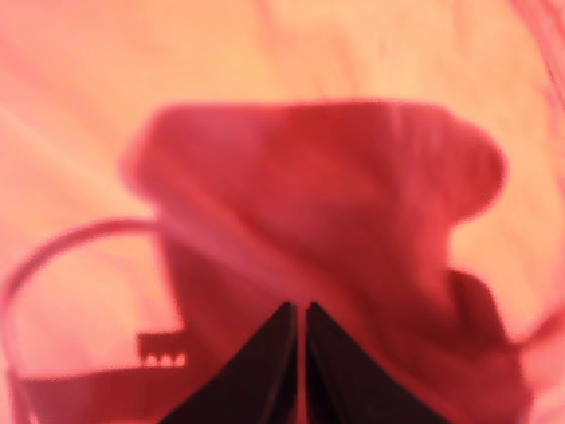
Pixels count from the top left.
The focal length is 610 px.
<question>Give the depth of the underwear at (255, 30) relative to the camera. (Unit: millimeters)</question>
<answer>176 millimeters.</answer>
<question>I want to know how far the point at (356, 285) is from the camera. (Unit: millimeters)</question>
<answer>158 millimeters.</answer>
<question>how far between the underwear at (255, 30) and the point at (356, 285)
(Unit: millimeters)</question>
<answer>79 millimeters.</answer>
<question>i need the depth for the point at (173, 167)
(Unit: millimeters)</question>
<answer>173 millimeters.</answer>
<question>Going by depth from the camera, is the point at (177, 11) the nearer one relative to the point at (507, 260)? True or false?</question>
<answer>False.</answer>
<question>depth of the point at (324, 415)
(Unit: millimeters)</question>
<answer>100 millimeters.</answer>
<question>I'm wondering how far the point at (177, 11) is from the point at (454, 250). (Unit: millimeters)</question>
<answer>107 millimeters.</answer>
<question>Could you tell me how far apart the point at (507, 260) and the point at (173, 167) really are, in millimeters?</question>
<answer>94 millimeters.</answer>
